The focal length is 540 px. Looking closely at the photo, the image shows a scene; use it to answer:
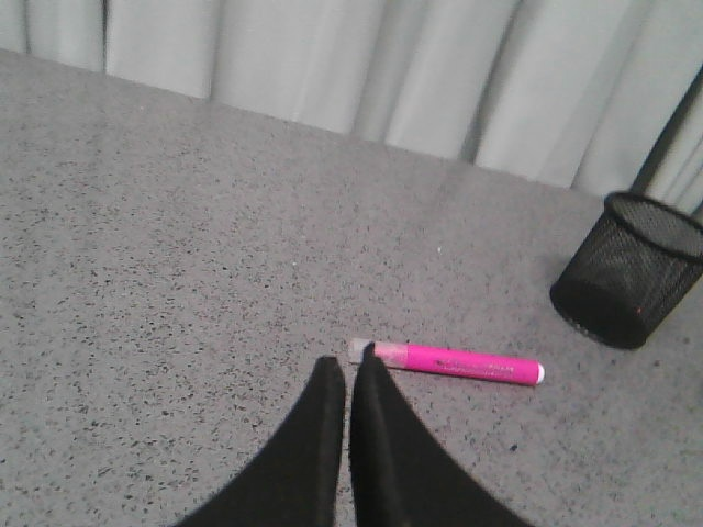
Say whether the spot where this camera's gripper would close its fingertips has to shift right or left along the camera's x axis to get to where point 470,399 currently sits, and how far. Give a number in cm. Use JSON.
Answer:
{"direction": "right", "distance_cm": 7.4}

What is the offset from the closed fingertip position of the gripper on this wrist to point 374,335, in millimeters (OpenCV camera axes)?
(15, 29, 243)

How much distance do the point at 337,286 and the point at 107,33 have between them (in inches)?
14.31

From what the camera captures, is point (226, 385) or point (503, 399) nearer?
point (226, 385)

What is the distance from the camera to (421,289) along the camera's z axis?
41.4cm

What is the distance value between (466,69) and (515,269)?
0.796 feet

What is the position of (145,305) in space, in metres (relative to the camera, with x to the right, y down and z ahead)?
(-0.123, 0.038, 0.323)

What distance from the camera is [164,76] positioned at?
56.1 centimetres

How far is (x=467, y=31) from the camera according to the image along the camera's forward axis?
22.24 inches

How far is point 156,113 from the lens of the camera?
51.7 cm

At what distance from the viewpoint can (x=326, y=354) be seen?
1.120ft

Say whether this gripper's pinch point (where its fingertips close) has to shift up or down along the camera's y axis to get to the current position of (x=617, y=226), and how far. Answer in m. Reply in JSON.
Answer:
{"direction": "up", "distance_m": 0.044}

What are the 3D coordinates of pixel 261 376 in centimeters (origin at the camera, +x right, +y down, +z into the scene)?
(-5.1, 7.6, 30.6)

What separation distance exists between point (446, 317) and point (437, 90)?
30.1 centimetres

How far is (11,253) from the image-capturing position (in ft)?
1.078

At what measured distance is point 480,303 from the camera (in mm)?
421

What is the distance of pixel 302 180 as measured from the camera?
1.624 ft

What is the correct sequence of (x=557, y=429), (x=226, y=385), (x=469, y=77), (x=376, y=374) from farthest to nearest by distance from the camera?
(x=469, y=77) → (x=557, y=429) → (x=226, y=385) → (x=376, y=374)

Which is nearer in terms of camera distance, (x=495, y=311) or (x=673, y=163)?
(x=495, y=311)

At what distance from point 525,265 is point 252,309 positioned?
0.262 meters

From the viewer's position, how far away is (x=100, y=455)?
247mm

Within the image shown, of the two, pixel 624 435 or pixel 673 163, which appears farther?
pixel 673 163

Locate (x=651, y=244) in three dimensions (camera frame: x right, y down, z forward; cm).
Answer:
(20.1, 0.2, 36.7)

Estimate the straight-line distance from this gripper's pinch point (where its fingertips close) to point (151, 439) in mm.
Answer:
182

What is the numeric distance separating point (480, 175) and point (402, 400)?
1.831 feet

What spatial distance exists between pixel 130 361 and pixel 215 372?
45 mm

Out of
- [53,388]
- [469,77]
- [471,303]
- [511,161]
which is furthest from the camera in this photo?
[511,161]
